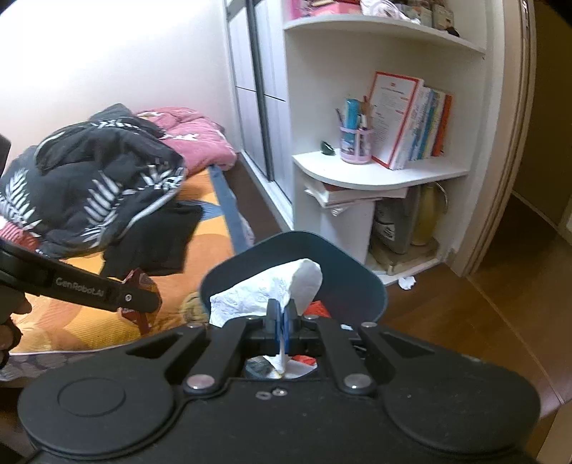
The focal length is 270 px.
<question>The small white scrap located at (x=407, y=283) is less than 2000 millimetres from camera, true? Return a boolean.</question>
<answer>true</answer>
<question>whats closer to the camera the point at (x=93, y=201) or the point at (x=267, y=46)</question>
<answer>the point at (x=93, y=201)</answer>
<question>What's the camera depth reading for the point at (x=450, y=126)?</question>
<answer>678 millimetres</answer>
